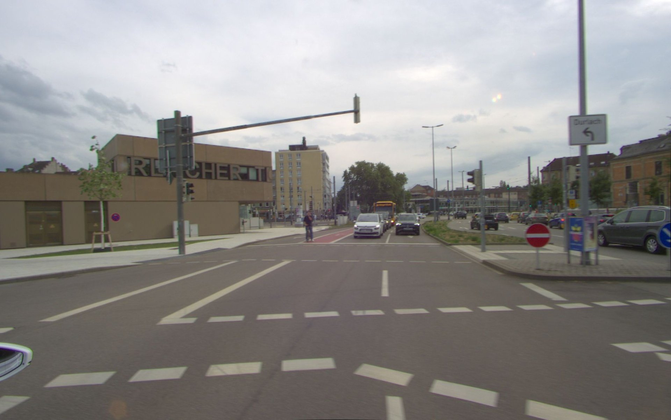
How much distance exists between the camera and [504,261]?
33.4 ft

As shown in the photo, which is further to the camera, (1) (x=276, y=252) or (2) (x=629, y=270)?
(1) (x=276, y=252)

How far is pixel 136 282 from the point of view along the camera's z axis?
314 inches

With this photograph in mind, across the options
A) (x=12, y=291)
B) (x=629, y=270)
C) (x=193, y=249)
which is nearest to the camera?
(x=12, y=291)

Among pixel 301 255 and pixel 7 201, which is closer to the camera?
pixel 301 255

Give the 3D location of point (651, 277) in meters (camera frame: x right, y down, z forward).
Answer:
(6.91, 1.28, 7.51)

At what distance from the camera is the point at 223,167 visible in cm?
3041

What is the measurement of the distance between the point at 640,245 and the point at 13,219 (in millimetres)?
32614

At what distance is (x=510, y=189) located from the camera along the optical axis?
61524mm

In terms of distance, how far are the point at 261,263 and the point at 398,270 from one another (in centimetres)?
429

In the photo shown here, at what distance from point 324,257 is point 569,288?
748 cm

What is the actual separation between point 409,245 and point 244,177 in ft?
78.7

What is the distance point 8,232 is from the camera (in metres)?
21.0

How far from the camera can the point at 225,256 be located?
13.6 meters

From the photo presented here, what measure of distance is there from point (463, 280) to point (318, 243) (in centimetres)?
1161

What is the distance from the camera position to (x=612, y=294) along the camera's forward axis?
6451mm

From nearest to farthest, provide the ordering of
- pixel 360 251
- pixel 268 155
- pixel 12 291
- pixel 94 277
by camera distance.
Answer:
1. pixel 12 291
2. pixel 94 277
3. pixel 360 251
4. pixel 268 155

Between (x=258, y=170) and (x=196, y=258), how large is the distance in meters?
20.4

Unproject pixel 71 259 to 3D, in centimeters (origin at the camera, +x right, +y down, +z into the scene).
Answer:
(-1064, 165, 1383)

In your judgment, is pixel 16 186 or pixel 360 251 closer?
pixel 360 251

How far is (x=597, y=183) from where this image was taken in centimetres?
3110

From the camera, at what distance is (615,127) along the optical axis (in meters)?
8.76

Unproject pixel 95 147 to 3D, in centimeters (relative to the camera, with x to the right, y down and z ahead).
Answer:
(-1271, -350, 1815)
